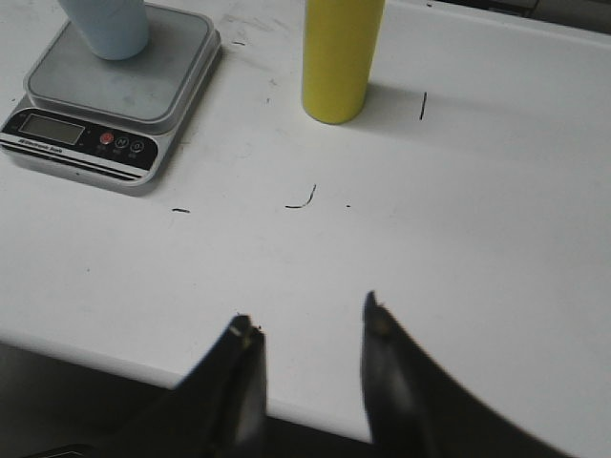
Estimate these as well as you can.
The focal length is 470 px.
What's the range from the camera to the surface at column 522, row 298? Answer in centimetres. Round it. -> approximately 39 cm
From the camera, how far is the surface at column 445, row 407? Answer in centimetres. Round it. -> approximately 7 cm
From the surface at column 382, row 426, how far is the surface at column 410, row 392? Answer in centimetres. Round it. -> approximately 2 cm
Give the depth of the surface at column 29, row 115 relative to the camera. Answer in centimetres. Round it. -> approximately 43 cm
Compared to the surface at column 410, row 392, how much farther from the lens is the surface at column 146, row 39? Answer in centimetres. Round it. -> approximately 37 cm
